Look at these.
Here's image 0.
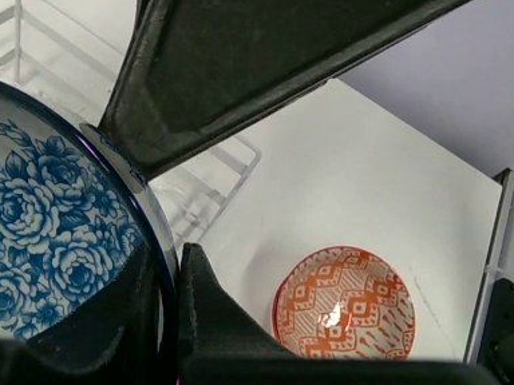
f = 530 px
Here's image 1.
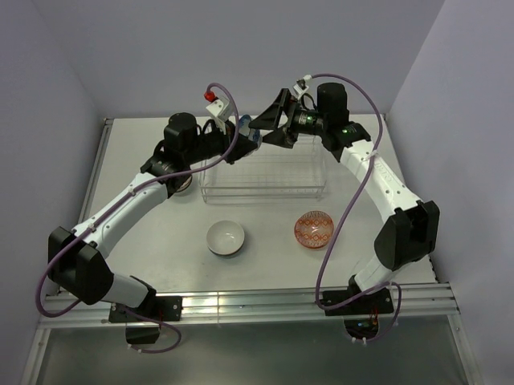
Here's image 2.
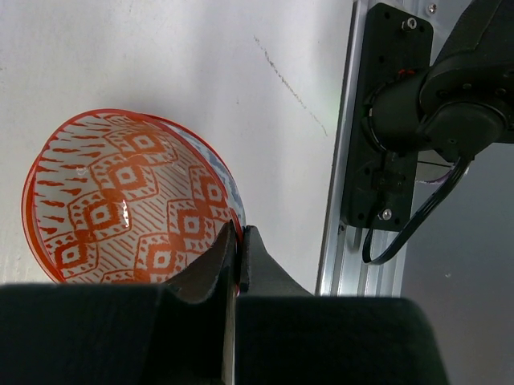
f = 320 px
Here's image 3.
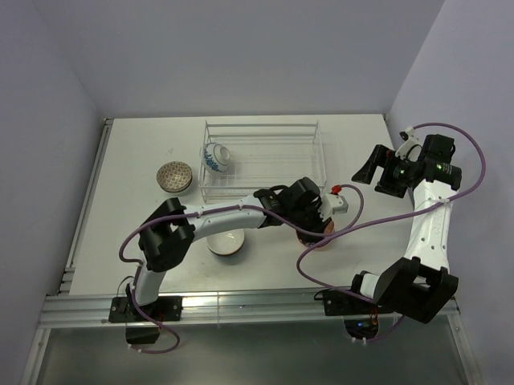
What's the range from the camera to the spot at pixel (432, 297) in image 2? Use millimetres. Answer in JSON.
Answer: {"value_mm": 316}
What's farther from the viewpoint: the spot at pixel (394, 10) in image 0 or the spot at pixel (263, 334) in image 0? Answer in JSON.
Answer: {"value": "spot at pixel (394, 10) in image 0"}
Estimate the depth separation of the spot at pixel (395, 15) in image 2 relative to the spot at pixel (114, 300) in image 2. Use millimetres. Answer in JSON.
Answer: {"value_mm": 245}
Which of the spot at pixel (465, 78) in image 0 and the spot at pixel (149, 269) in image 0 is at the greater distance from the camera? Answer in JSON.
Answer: {"value": "spot at pixel (465, 78) in image 0"}
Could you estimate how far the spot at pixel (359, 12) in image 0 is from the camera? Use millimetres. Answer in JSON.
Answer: {"value_mm": 105}
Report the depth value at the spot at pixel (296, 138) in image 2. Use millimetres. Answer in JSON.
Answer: {"value_mm": 263}
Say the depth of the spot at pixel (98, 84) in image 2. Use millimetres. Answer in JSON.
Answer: {"value_mm": 215}
